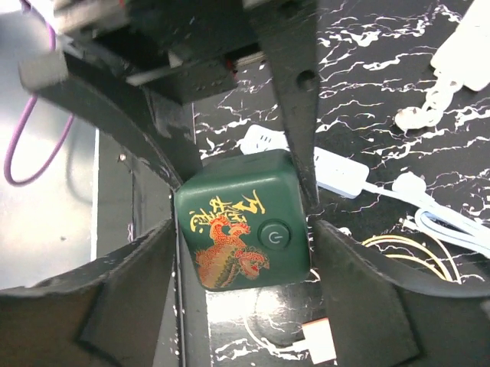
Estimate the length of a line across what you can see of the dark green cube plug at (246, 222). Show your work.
Actual size ≈ 5.6 cm
Edge pixels: (183, 234), (303, 212)
Apparent size = √((303 - 183)² + (234 - 212)²) = 122 px
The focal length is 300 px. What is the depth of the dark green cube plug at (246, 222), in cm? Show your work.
Depth = focal length × actual size / apparent size = 300 × 5.6 / 122 = 13.8 cm
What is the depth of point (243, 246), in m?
0.14
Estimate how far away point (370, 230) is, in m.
0.39
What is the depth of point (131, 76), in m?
0.15
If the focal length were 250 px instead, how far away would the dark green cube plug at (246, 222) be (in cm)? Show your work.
Depth = focal length × actual size / apparent size = 250 × 5.6 / 122 = 11.5 cm
